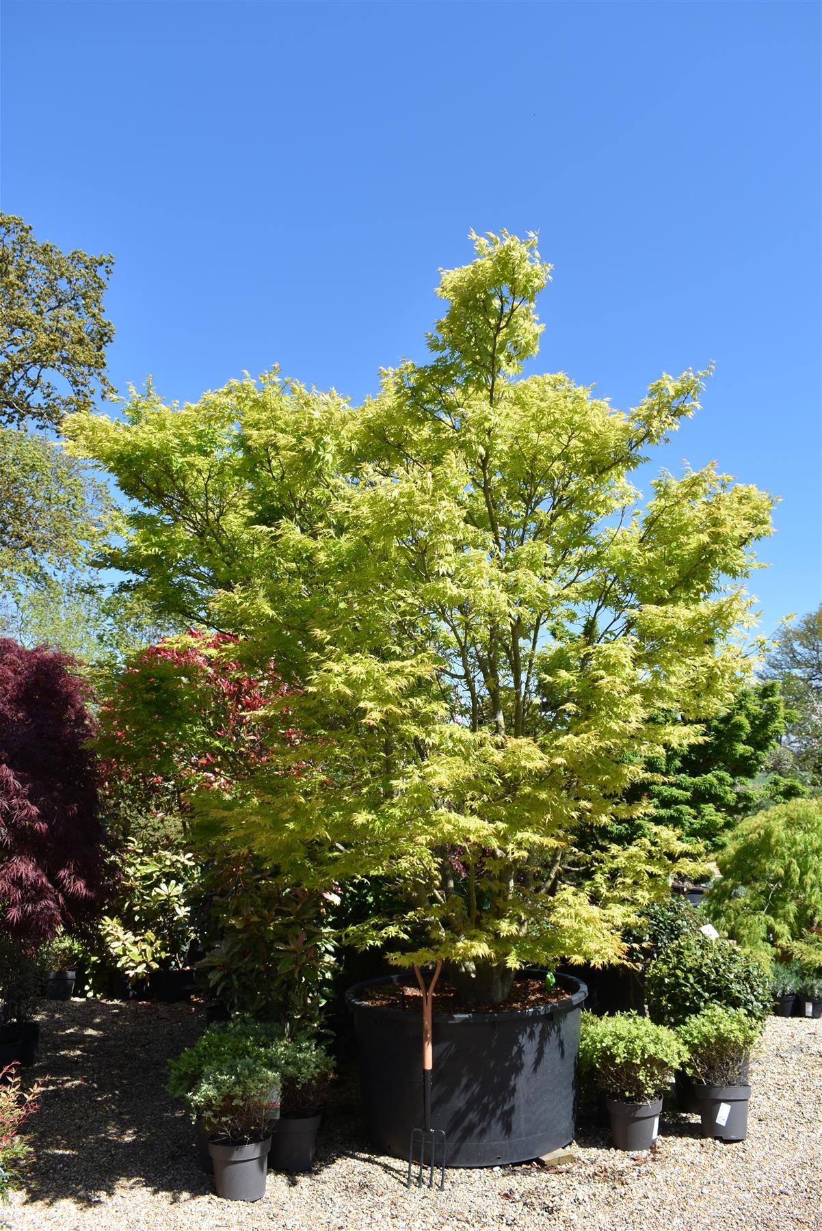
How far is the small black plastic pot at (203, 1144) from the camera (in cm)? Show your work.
Endpoints: (198, 1119), (207, 1174)
Real size ≈ 30.4 cm
Size in pixels = √((207 - 198)² + (1174 - 1119)²) = 56 px
Focal length ≈ 820 px
Depth = focal length × real size / size in pixels = 820 × 30.4 / 56 = 445.1 cm
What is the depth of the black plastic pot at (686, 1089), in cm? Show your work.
Endpoints: (682, 1070), (687, 1113)
Real size ≈ 27.8 cm
Size in pixels = √((687 - 682)² + (1113 - 1070)²) = 43 px
Depth = focal length × real size / size in pixels = 820 × 27.8 / 43 = 530.1 cm
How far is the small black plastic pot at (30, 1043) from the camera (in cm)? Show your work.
Endpoints: (30, 1021), (28, 1067)
Real size ≈ 35.4 cm
Size in pixels = √((30 - 28)² + (1067 - 1021)²) = 46 px
Depth = focal length × real size / size in pixels = 820 × 35.4 / 46 = 631.0 cm
